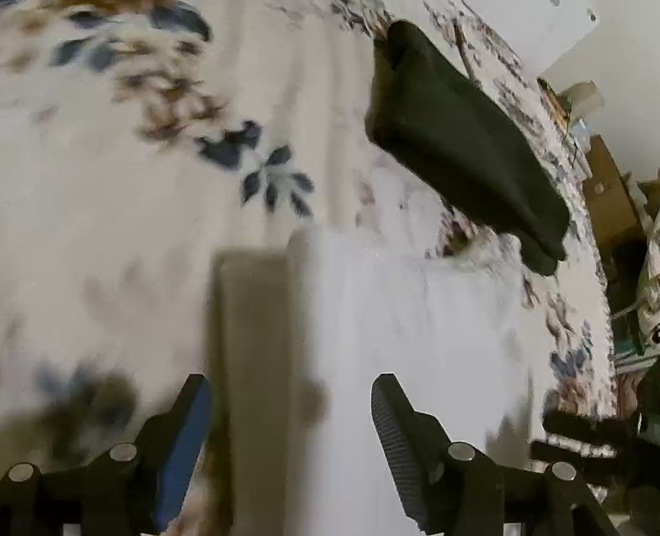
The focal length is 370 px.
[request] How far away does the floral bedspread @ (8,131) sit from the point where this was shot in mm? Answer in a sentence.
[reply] The distance from the camera to the floral bedspread @ (8,131) is 128 mm.
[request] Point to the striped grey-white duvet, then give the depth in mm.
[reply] I can't answer that: there isn't a striped grey-white duvet in the photo.
